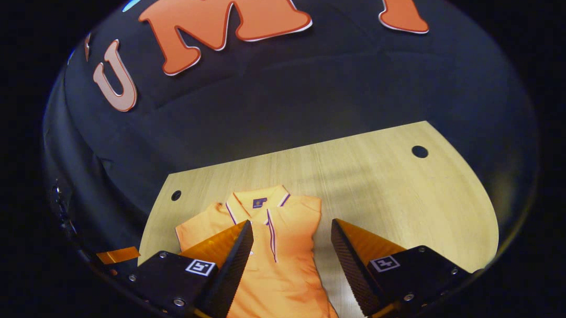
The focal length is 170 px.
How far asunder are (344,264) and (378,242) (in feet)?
0.101

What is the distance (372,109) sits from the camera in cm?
40.5

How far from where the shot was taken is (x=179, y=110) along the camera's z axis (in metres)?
0.394

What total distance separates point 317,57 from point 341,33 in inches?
3.44

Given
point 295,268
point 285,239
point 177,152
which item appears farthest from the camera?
point 177,152

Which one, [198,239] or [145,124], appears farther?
[145,124]

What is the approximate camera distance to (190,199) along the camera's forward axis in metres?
0.481

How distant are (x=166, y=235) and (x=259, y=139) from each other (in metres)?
0.467

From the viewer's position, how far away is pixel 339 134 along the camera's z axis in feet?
1.601

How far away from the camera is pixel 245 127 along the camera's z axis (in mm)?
461

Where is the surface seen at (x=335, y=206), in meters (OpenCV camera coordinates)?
(0.116, 0.120, 0.347)

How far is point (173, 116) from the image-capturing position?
40.9 centimetres

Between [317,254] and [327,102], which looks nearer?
[317,254]

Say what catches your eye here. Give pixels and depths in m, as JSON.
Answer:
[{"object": "shirt", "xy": [285, 280], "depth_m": 0.239}]

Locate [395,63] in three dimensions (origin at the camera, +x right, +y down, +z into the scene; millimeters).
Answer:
(273, -262, 272)

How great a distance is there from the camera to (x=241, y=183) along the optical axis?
19.23 inches

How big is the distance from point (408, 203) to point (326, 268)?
231 millimetres

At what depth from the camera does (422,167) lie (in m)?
0.329
